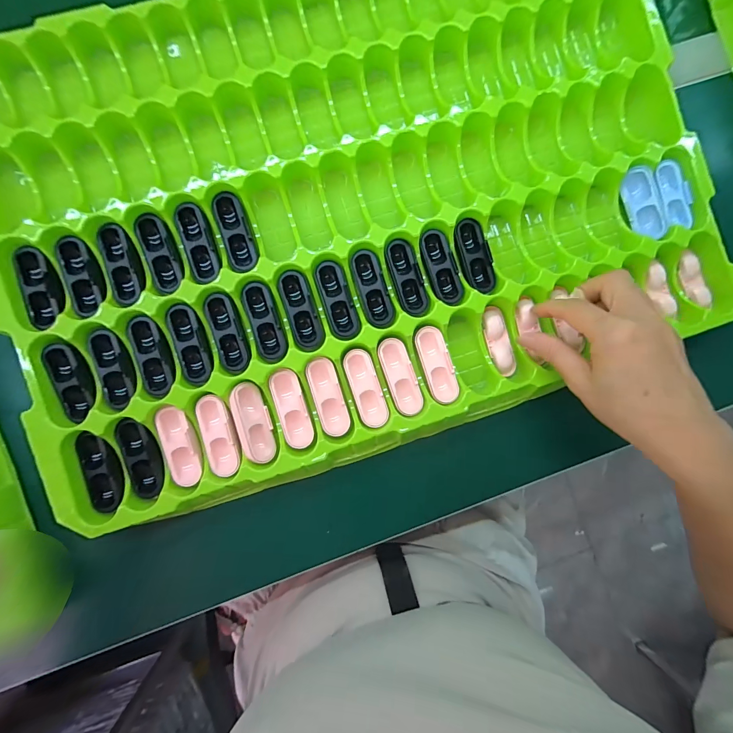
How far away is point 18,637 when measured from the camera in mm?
282

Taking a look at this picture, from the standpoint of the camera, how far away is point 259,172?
262mm

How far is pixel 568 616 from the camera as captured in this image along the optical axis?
1.102 meters

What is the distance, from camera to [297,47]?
0.293 metres

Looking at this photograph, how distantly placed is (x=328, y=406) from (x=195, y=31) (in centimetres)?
32.8

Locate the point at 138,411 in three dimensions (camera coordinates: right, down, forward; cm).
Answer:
(-17.4, 3.5, 25.7)

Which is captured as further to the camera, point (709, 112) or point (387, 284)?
point (709, 112)

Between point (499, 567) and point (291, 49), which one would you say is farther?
point (499, 567)

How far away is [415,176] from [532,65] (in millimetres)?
150

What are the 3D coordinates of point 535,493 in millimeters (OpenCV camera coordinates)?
(584, 439, 1161)

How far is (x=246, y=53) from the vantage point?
0.943 ft

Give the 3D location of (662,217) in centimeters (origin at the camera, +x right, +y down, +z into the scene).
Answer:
(25.5, -12.9, 29.0)

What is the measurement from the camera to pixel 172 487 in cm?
26.3

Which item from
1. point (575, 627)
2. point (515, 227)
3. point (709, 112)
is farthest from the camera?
point (575, 627)

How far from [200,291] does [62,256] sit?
0.366 feet

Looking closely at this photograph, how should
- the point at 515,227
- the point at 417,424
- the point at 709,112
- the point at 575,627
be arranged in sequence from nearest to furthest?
the point at 417,424 < the point at 515,227 < the point at 709,112 < the point at 575,627

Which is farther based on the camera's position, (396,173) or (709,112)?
(709,112)

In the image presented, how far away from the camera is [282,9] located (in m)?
0.283

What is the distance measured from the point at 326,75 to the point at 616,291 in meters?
0.281

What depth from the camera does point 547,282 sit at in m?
0.279

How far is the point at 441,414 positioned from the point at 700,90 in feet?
1.428

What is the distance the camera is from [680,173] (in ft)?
0.965

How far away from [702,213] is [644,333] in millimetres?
184
